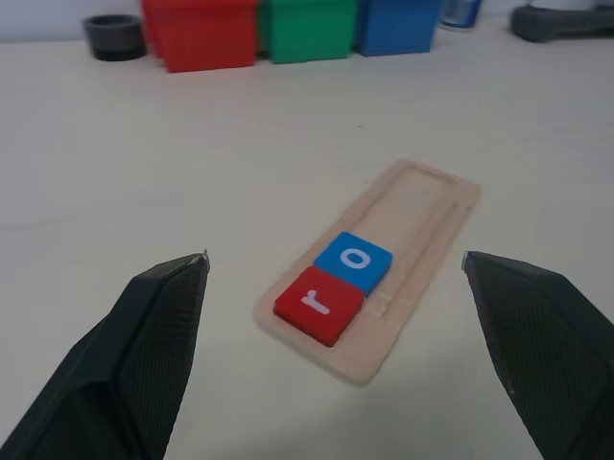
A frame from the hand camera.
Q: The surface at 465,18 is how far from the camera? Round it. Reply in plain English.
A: From the viewpoint of this photo, the surface at 465,18 is 63 centimeters away.
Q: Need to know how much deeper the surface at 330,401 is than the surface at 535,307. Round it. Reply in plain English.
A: The additional distance from the camera to the surface at 330,401, beyond the surface at 535,307, is 8 centimeters.
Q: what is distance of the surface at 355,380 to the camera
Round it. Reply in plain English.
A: The camera sees the surface at 355,380 at a depth of 16 centimeters.
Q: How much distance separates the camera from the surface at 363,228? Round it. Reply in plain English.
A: The camera is separated from the surface at 363,228 by 24 centimeters.
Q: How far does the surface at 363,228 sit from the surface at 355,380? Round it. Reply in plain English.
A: The 3D distance between the surface at 355,380 and the surface at 363,228 comes to 10 centimeters.
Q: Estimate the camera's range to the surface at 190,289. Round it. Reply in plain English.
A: The range from the camera to the surface at 190,289 is 9 centimeters.
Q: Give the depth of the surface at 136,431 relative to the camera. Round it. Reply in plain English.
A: Along the camera's viewing axis, the surface at 136,431 is 6 centimeters out.
